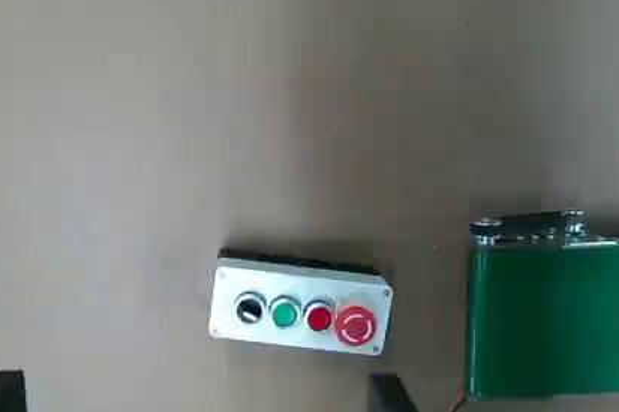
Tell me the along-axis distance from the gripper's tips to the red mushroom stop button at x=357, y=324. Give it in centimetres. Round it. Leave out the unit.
37
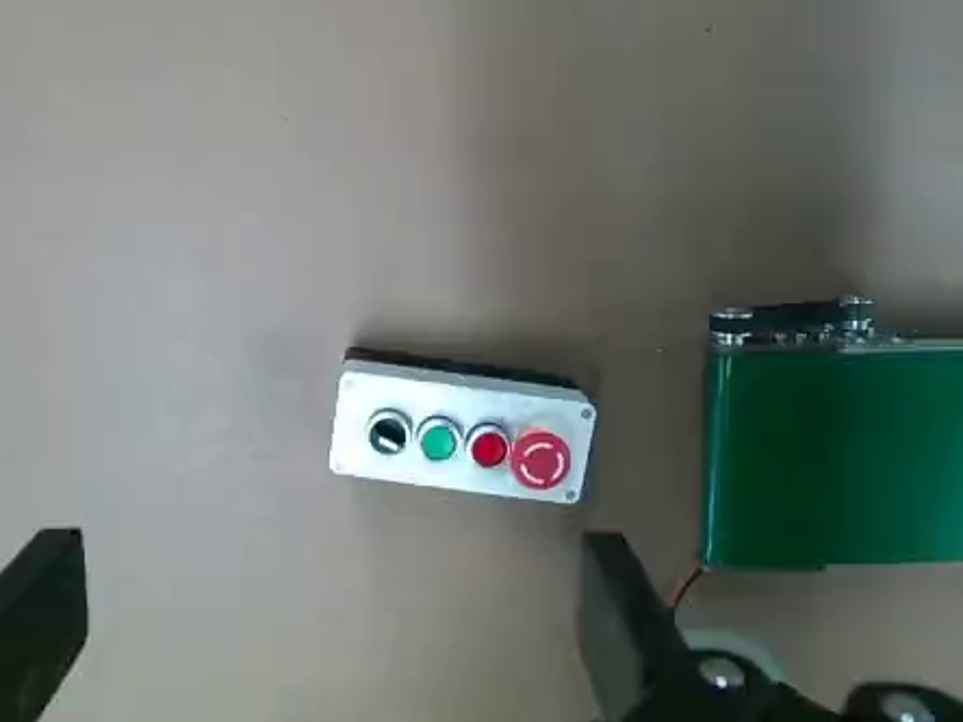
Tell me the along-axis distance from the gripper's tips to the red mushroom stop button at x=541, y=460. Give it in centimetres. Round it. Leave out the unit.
37
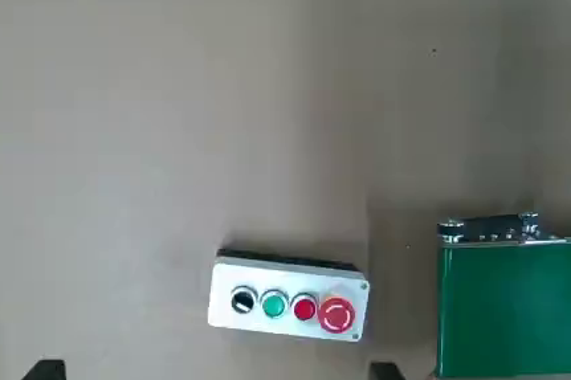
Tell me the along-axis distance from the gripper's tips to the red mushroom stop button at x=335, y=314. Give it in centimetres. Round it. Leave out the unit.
37
